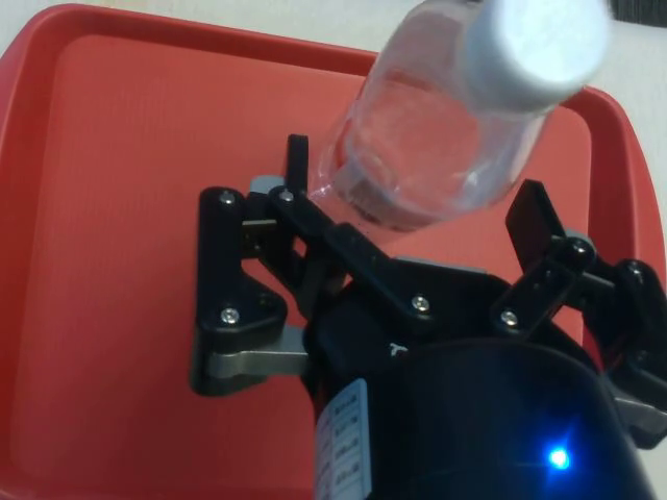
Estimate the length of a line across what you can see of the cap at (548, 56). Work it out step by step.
Actual span ≈ 3.6 cm
Edge pixels: (458, 56), (603, 56)
Span in pixels = 603 - 458 = 145 px
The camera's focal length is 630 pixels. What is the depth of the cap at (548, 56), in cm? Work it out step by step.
Distance = focal length * actual span / span in pixels = 630 * 3.6 / 145 = 15.6 cm
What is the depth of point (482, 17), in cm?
15.8
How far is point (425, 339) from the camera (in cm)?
14.6
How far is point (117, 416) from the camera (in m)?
0.341
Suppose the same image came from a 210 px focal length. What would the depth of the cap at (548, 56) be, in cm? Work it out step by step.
Distance = focal length * actual span / span in pixels = 210 * 3.6 / 145 = 5.2 cm
